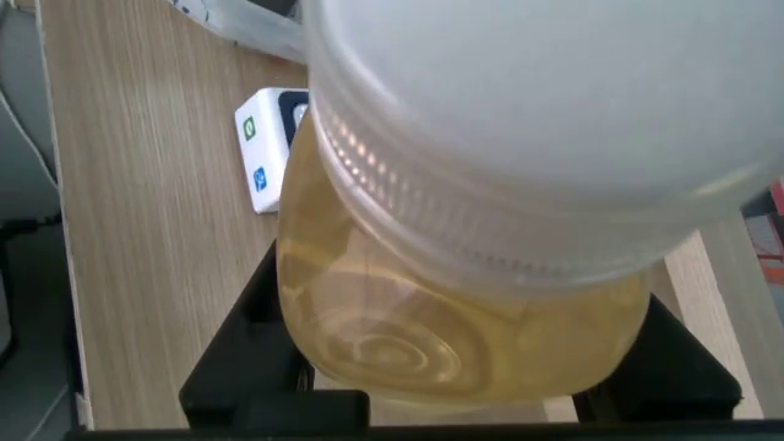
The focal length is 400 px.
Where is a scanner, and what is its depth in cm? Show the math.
Location: (270, 146)
Edges: (249, 189), (277, 87)
Size in the image = sqrt((277 - 249)^2 + (189 - 87)^2) = 106 px
Real size ≈ 8.9 cm
Depth = focal length * real size / size in the image = 400 * 8.9 / 106 = 33.6 cm
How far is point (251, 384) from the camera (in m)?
0.07
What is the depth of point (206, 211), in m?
0.33
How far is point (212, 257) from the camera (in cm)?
32.2
